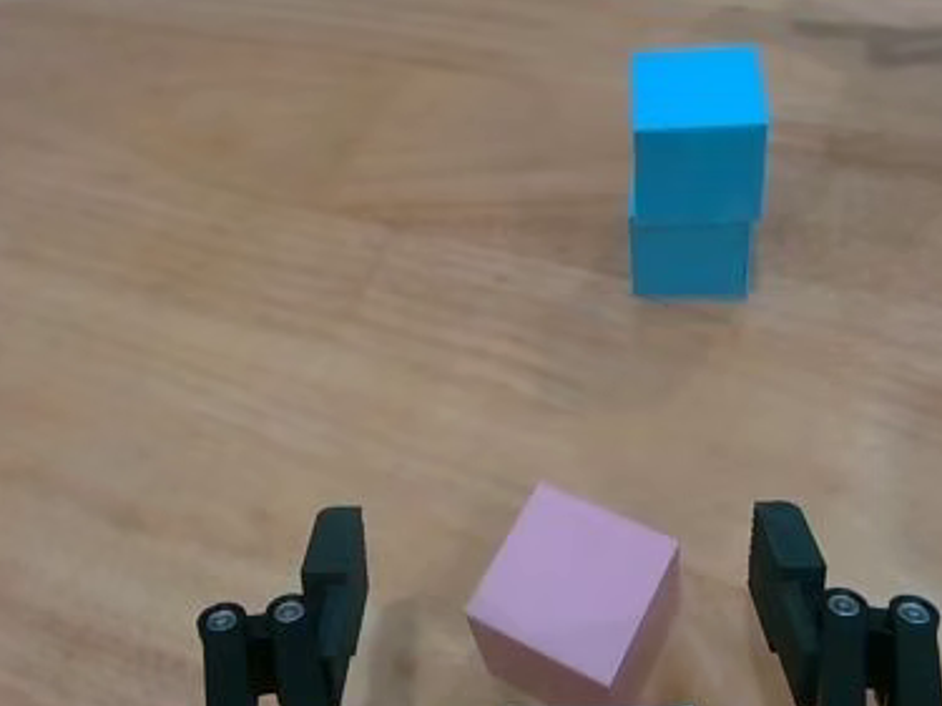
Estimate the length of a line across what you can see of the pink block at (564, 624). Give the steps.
Physical span: about 3.9 cm
Edges: (533, 694), (614, 513)
Span in pixels = sqrt((614 - 533)^2 + (694 - 513)^2) = 198 px
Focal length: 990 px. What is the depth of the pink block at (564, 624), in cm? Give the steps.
Depth = focal length * physical span / span in pixels = 990 * 3.9 / 198 = 19.5 cm
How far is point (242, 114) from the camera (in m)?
0.346
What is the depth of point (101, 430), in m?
0.259
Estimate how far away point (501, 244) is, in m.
0.285
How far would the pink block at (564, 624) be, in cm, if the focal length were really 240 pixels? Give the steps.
Depth = focal length * physical span / span in pixels = 240 * 3.9 / 198 = 4.7 cm
